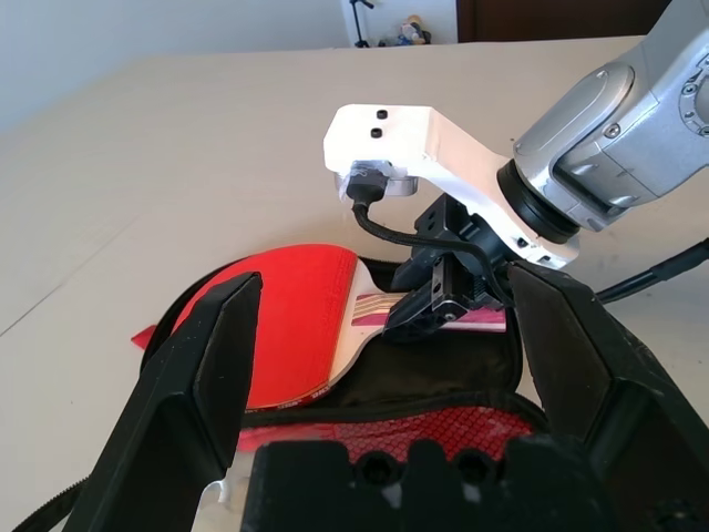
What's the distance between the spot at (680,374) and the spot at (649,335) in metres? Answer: 0.031 meters
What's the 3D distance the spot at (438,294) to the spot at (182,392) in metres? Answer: 0.194 meters
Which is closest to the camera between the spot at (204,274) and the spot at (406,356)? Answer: The spot at (406,356)
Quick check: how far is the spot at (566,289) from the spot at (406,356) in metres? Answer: 0.212 meters
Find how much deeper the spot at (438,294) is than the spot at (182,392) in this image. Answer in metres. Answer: 0.176 meters
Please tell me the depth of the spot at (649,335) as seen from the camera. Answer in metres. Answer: 0.287 meters
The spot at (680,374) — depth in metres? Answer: 0.264 meters
